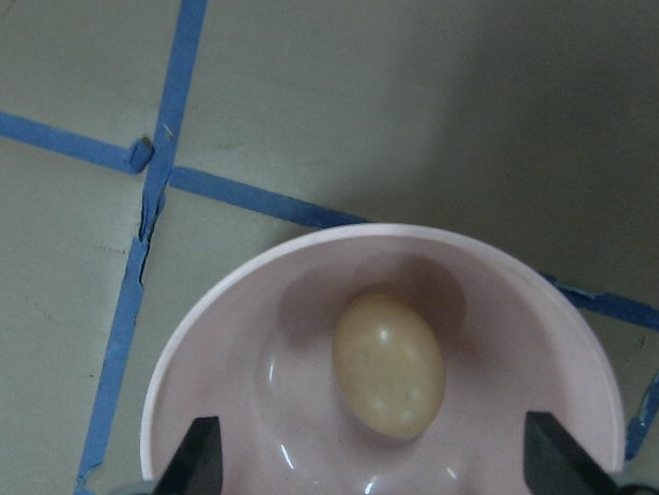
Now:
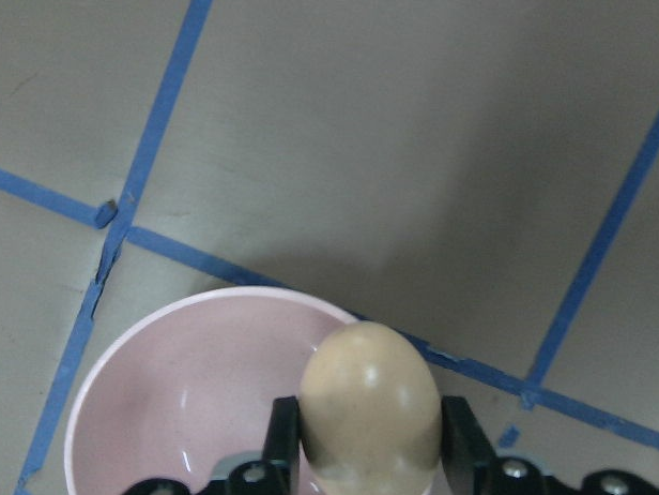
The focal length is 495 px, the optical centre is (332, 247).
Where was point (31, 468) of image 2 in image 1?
[90, 464]
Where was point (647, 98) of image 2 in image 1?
out of view
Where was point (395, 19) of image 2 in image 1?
out of view
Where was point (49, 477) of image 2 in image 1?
[113, 472]
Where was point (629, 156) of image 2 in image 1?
out of view
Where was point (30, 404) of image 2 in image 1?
[79, 391]
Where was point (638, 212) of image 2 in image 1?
out of view
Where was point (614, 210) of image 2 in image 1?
out of view
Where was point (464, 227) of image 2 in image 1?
out of view
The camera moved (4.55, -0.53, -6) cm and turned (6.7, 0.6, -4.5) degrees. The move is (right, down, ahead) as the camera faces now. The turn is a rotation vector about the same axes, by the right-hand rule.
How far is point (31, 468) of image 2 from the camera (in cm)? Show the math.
In image 1: (90, 464)
Lens distortion: small
Corrected for the turn = (90, 464) rotated by (-6.7, -0.6, 4.5) degrees = (49, 517)
Shift in y = 517 − 468 = 49 px
Pixels from centre = 517 − 247 = 270 px
Depth = (focal length × move down − pixels from centre × move ahead) / shift = (495 × (-0.53) − 270 × (-6)) / 49 = (-262.35 − (-1620)) / 49 = 1357.65 / 49 = 27.7 cm
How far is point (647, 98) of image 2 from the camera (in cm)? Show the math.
In image 1: out of view, so can't triangulate
Estimated depth ≈ 26.0 cm
